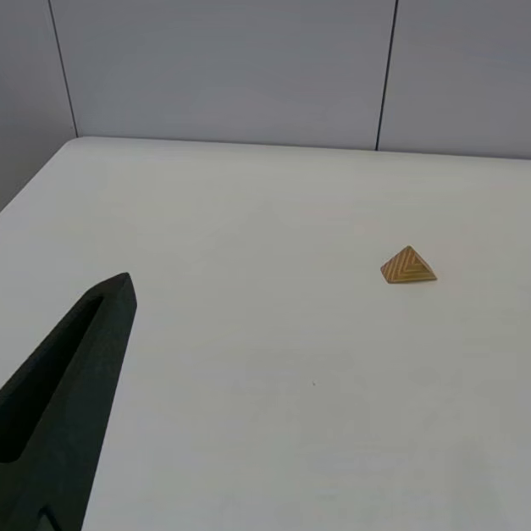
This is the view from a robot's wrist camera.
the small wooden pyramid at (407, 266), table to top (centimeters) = 1.7
